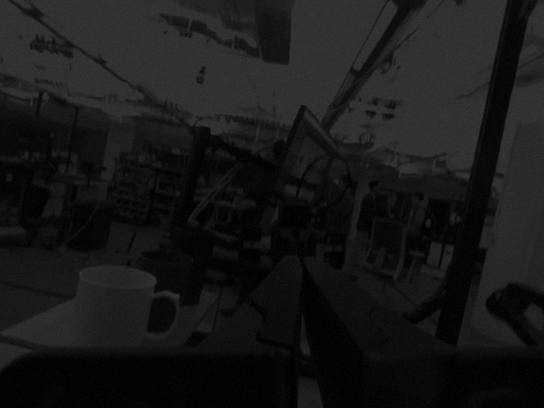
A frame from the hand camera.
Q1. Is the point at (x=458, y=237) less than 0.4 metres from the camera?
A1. no

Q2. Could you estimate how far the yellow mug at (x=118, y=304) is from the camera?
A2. approximately 0.39 metres

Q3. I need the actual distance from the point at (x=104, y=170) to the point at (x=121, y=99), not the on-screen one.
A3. approximately 0.95 metres

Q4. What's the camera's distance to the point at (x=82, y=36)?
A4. approximately 4.37 metres

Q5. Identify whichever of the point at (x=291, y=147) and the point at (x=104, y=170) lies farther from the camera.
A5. the point at (x=104, y=170)

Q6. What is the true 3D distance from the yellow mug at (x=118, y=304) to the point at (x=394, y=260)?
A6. approximately 4.24 metres

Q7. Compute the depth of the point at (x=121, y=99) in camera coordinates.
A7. approximately 4.69 metres

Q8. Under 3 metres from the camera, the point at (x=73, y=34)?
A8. no

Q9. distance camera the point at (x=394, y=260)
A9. approximately 4.28 metres

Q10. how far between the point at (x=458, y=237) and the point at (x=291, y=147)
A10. approximately 0.54 metres

